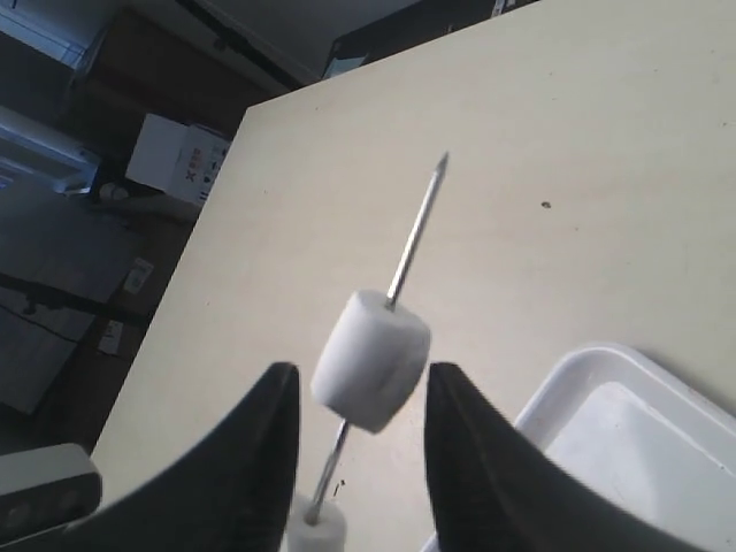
Identify whichever of point x=504, y=73 and point x=39, y=31 lies farther from the camera. Answer in a sentence.
Comparing point x=39, y=31 and point x=504, y=73, the more distant object is point x=39, y=31.
Check whether point x=73, y=376 lies at a greater depth than point x=383, y=33.
Yes.
How far off is point x=618, y=50 from whoever took this picture? Answer in a sentence.
The z-distance from the camera to point x=618, y=50 is 14.4 inches.
Give me the depth of point x=73, y=347. Answer in a sentence.
The range from the camera to point x=73, y=347 is 67.5 inches.
